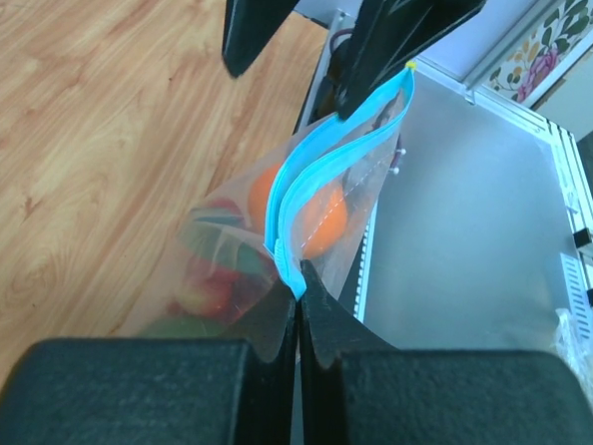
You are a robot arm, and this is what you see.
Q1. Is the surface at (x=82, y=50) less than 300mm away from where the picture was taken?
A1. nope

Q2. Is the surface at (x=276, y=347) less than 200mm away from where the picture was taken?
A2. yep

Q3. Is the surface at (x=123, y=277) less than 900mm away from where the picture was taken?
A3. yep

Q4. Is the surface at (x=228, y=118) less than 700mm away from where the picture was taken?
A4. yep

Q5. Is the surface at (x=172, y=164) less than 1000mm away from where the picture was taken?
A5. yep

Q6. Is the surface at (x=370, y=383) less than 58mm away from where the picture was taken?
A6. yep

